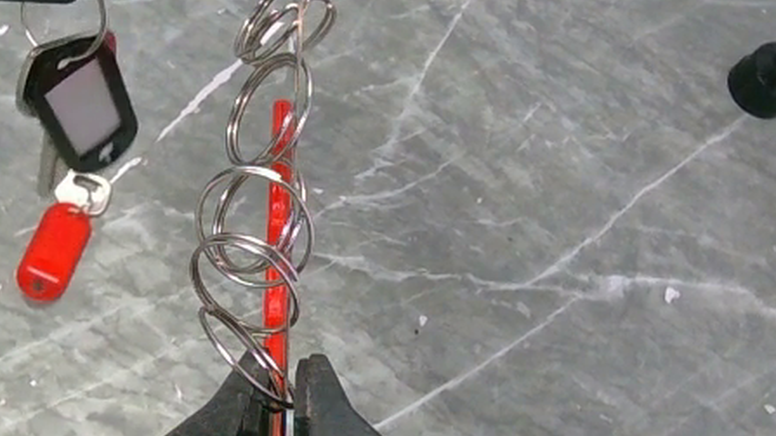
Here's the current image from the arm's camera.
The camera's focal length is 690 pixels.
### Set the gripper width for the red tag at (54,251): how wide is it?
22 mm wide.

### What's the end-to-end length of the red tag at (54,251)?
around 47 mm

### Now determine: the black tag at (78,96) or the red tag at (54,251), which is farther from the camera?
The red tag is deeper.

